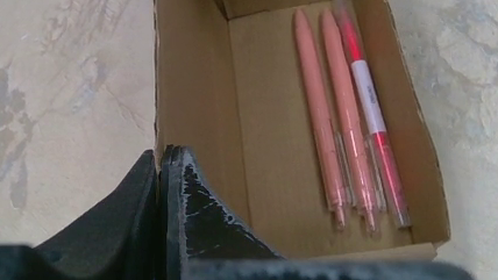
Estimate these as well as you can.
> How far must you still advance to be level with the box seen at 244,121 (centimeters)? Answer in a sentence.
Along the gripper's pointing direction, the box seen at 244,121 lies ahead of the fingertips by 10.8 centimeters.
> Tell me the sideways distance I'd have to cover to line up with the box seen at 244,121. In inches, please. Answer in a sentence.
To be in line with the box seen at 244,121, the fingertips should slide 1.5 inches right.
